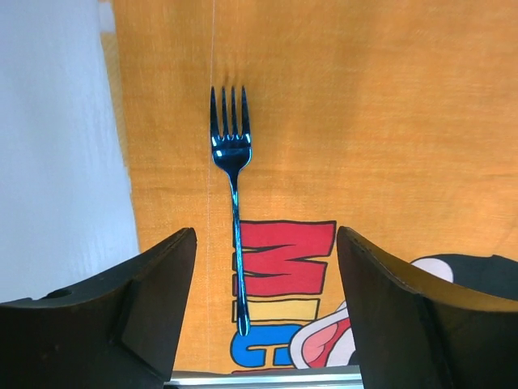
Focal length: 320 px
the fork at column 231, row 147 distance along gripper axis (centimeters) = 6.2
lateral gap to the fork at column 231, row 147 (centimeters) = 2.1 left
